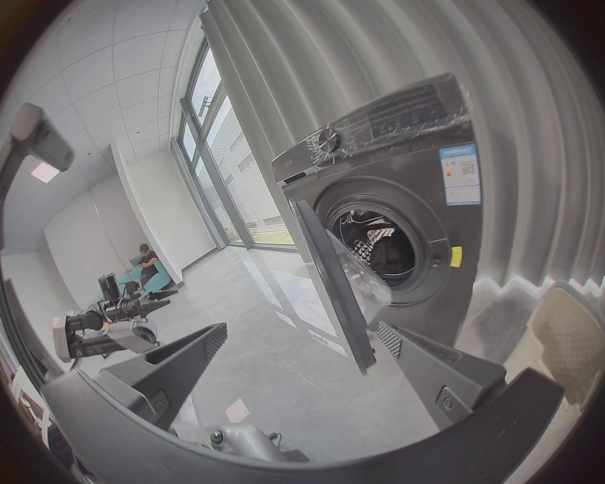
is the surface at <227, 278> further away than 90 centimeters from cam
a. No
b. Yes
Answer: b. Yes
